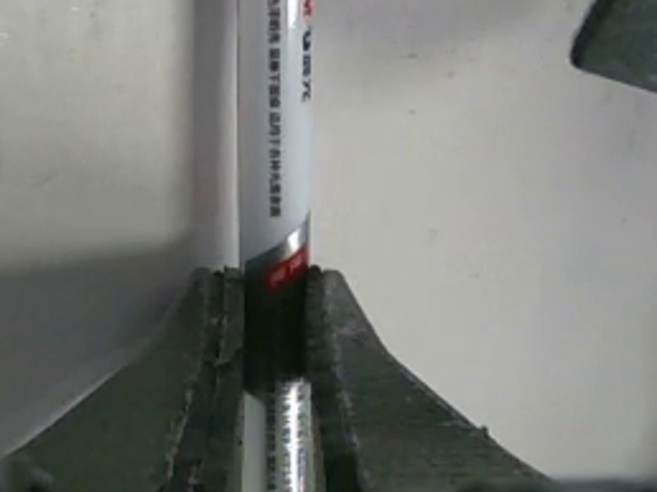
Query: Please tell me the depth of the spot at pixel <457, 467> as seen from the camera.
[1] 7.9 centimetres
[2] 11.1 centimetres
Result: [1] 7.9 centimetres
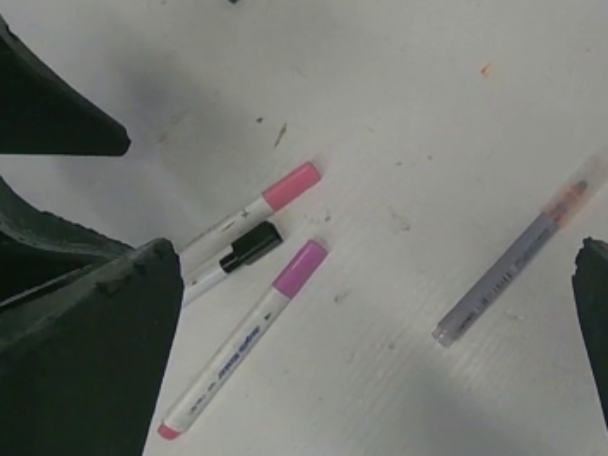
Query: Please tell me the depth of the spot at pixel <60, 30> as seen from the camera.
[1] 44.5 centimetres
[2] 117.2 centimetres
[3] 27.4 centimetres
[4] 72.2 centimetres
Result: [1] 44.5 centimetres
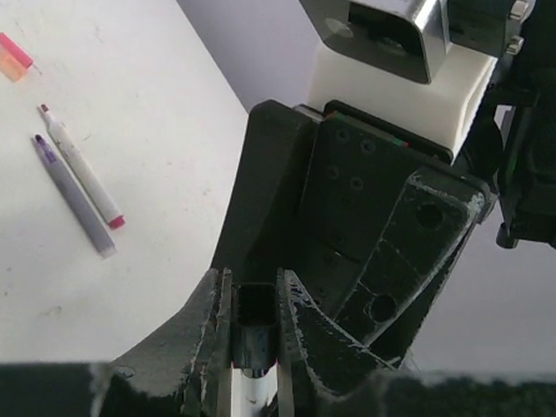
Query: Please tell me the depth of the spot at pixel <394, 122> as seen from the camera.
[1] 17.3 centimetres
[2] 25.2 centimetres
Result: [1] 17.3 centimetres
